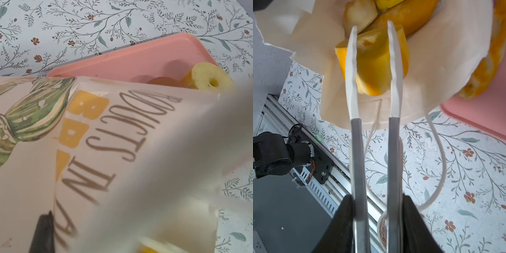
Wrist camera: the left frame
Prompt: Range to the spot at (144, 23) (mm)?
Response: 538 millimeters

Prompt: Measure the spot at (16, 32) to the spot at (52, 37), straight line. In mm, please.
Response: 74 millimeters

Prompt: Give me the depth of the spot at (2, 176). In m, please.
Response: 0.105 meters

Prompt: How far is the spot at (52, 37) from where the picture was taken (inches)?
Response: 16.3 inches

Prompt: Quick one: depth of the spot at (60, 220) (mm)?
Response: 88 millimeters

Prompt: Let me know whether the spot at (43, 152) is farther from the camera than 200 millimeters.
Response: no

